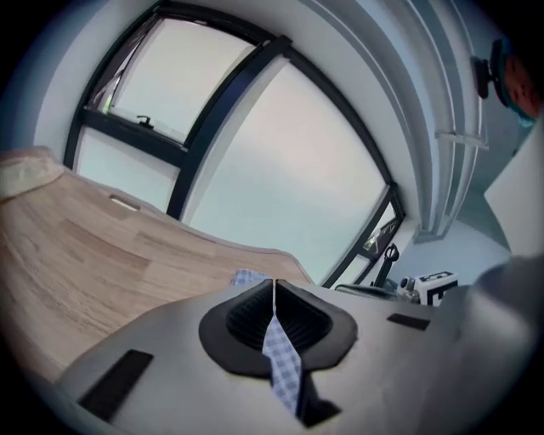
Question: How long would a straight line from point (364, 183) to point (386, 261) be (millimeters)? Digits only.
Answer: 819

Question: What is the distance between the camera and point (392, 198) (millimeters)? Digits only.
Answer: 1298

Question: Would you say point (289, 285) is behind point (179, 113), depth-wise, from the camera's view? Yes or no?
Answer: no

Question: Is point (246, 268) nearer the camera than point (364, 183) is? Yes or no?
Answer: yes

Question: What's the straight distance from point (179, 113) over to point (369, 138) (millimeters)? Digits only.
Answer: 1385

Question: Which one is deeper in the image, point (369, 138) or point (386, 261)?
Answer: point (386, 261)

